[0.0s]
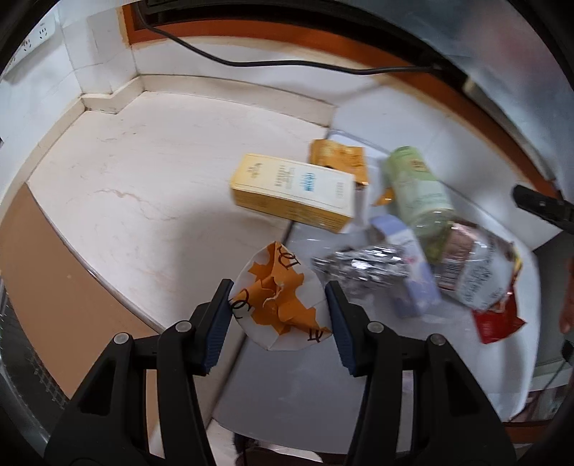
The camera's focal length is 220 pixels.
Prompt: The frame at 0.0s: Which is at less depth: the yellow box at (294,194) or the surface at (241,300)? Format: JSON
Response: {"answer": "surface at (241,300)"}

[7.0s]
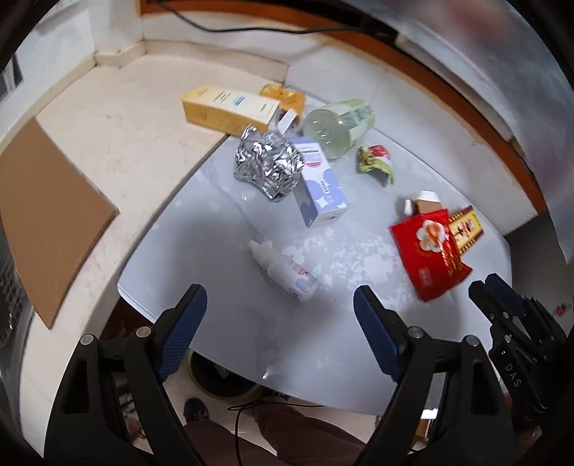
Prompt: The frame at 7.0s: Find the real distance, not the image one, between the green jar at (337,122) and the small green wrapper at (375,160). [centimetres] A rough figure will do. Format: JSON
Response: {"answer_cm": 7}

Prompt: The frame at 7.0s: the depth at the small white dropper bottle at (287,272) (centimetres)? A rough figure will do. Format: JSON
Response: {"answer_cm": 18}

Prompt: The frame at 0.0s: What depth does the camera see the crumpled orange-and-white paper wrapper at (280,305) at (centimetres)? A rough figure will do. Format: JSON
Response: {"answer_cm": 9}

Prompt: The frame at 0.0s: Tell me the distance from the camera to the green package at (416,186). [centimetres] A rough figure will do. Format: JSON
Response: {"answer_cm": 21}

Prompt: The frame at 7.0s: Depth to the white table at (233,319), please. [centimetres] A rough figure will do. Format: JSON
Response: {"answer_cm": 18}

